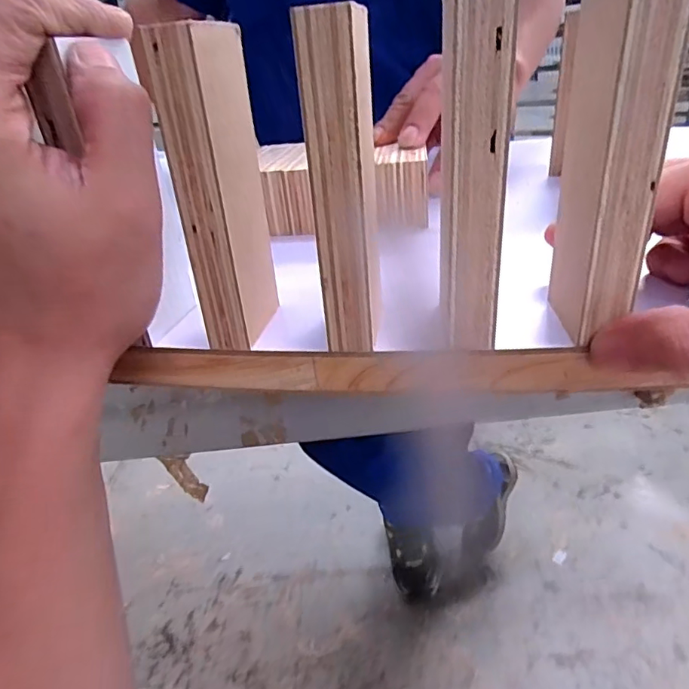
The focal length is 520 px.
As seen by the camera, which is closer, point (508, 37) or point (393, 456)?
point (508, 37)

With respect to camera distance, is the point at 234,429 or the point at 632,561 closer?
the point at 234,429

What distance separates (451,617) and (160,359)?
101.7 cm

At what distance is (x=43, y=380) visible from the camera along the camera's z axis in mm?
178

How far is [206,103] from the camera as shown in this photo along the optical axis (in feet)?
0.547

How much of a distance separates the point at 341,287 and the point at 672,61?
4.62 inches

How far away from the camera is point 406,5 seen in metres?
0.631

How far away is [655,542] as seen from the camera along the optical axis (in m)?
1.137

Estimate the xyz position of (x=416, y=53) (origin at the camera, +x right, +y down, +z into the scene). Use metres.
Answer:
(0.092, -0.372, 0.667)

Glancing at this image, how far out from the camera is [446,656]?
92.0 centimetres

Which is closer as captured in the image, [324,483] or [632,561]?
[632,561]

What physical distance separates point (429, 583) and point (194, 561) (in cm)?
55.4

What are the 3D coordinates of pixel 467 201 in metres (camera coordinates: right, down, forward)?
(0.040, -0.046, 0.167)

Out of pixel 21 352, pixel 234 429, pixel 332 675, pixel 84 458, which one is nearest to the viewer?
pixel 21 352

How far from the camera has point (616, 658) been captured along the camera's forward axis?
93.2cm

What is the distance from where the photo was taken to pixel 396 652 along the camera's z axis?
1002 millimetres

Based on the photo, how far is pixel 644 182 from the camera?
160mm

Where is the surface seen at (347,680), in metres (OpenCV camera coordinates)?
(0.006, 0.612, 0.948)

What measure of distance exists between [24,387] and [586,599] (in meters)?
1.148

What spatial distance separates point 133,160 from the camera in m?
0.167

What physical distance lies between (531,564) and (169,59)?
1.192 m

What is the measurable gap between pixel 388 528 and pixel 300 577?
0.221 metres

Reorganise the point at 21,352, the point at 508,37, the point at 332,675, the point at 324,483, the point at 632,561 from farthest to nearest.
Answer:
1. the point at 324,483
2. the point at 632,561
3. the point at 332,675
4. the point at 21,352
5. the point at 508,37
